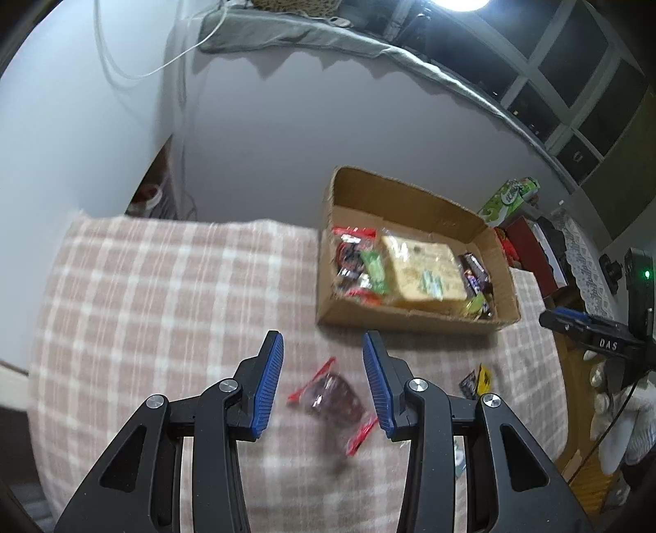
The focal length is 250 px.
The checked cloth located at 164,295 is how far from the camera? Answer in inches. Roughly 8.0 in.
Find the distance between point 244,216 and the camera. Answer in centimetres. Roughly 83.3 cm.
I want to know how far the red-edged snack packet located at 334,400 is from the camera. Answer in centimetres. Roughly 18.5 cm.
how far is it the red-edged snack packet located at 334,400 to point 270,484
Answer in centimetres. Roughly 9.5 cm.
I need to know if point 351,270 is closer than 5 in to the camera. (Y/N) N.
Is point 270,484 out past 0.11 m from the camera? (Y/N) Y.
